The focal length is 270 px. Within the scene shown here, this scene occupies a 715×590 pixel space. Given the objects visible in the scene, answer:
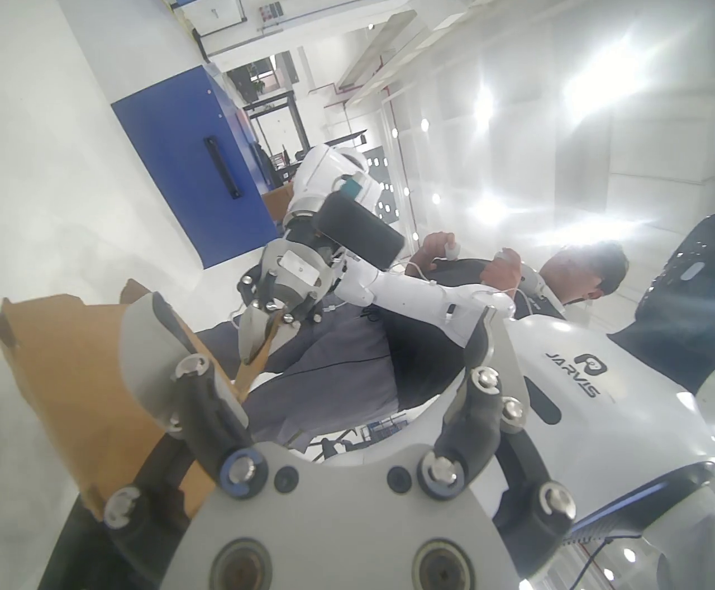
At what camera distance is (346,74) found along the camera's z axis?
670.1cm

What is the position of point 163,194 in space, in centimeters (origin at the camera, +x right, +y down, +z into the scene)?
(-40.3, -21.9, 56.9)

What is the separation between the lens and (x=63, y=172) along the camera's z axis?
1.017ft

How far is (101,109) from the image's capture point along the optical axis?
434mm

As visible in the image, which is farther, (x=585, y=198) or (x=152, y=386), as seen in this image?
(x=585, y=198)

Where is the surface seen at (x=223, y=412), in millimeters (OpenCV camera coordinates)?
(-33, 31, 70)

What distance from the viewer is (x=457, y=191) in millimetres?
6376

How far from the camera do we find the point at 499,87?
4684 millimetres

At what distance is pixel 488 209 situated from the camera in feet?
19.069

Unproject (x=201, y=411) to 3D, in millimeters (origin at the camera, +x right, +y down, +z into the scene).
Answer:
(-38, 30, 68)

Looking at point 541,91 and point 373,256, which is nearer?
point 373,256

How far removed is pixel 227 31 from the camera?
4.623 meters

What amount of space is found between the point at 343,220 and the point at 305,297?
0.098m

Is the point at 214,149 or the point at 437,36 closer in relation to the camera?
the point at 214,149

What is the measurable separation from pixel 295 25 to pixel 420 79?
3.126m

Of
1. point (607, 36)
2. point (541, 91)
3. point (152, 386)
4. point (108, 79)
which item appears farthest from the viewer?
point (541, 91)

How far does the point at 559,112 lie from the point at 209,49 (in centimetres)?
630.4

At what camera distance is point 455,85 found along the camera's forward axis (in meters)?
5.415

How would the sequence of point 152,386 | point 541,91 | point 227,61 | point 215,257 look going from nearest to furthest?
point 152,386 < point 215,257 < point 541,91 < point 227,61

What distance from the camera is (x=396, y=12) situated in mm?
4576

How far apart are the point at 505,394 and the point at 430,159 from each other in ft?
25.528

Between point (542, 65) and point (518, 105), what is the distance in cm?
66.0

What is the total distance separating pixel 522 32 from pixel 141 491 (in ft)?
21.585
